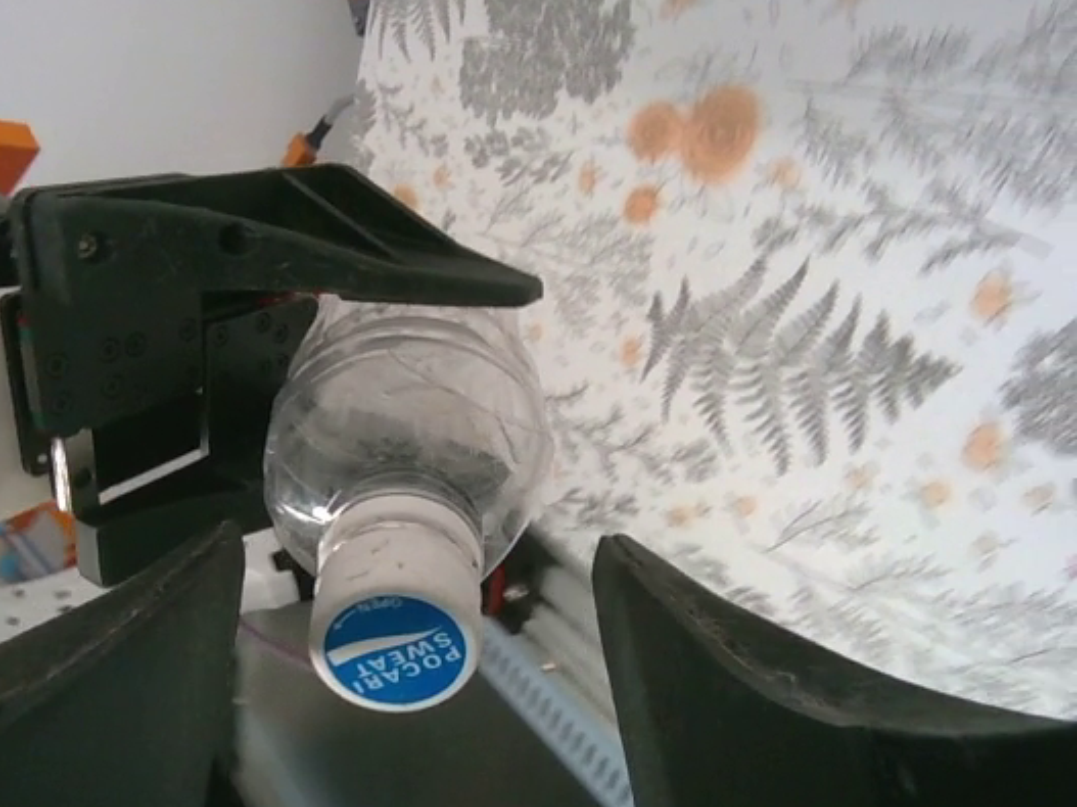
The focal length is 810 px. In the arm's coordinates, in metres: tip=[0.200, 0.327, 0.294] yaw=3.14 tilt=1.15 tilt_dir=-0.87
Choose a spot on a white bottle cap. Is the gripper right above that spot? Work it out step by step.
White bottle cap: at (397, 597)
Spot straight below the gripper: (417, 545)
Gap right in the image ~ 0.014 m (measured in the arm's xy plane; from this camera angle, the point appears left of the landing spot)
Gap up in the image ~ -0.004 m
Image right, in the arm's axes = (cos(yaw), sin(yaw)) = (cos(3.14), sin(3.14)) = (-1.000, 0.002)
Image up, in the arm's axes = (-sin(yaw), cos(yaw)) = (-0.002, -1.000)
Move = gap right * image right + gap up * image up = 0.014 * (-1.000, 0.002) + (-0.004) * (-0.002, -1.000) = (-0.014, 0.004) m
Goal = tip + move = (0.200, 0.327) + (-0.014, 0.004) = (0.186, 0.331) m
Distance to move = sqrt((-0.014)**2 + 0.004**2) = 0.015 m
Lined up (within 0.02 m)? 0.015 < 0.02, so yes
